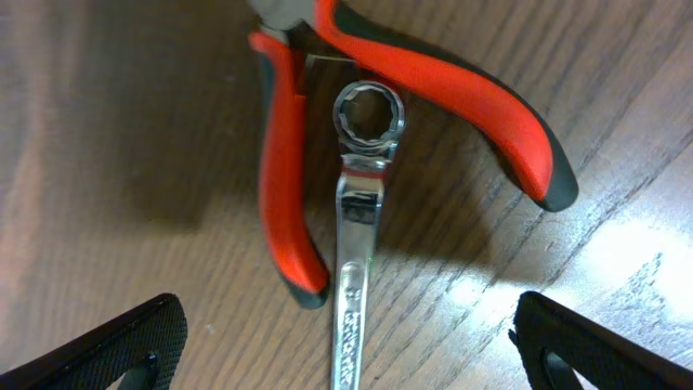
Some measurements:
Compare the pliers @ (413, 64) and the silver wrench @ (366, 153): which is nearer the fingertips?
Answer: Pretty sure it's the silver wrench.
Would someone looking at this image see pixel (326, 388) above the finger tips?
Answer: No.
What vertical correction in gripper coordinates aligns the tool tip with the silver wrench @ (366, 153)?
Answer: It's 4.0 cm up.
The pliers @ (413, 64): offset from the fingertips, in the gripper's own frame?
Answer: Move 1.7 cm right, 6.4 cm up and 1.9 cm forward.
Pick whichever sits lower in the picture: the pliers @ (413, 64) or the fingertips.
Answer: The fingertips are lower in the picture.
